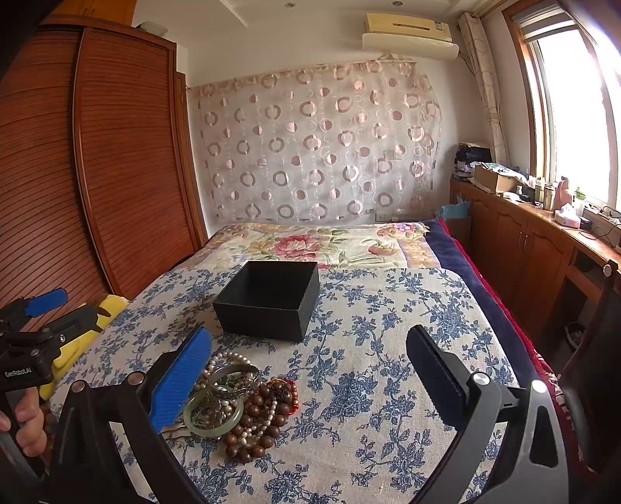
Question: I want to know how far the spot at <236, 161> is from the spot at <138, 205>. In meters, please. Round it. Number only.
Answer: 1.4

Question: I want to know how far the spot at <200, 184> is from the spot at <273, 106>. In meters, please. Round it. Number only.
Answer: 1.1

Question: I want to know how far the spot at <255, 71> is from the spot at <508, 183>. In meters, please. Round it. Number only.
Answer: 2.3

